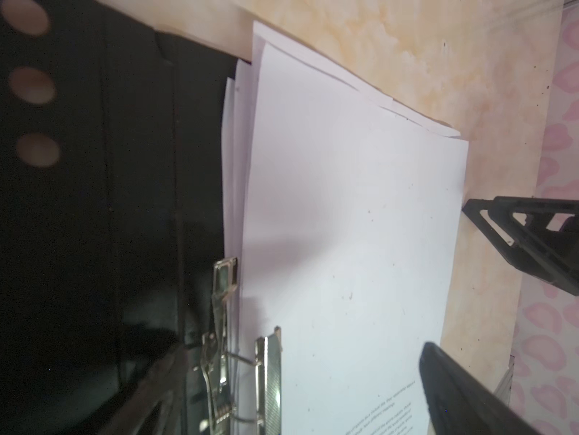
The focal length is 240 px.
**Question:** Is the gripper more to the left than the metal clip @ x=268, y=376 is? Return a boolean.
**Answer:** false

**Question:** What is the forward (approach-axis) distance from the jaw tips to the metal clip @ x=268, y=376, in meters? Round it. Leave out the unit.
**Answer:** 0.01

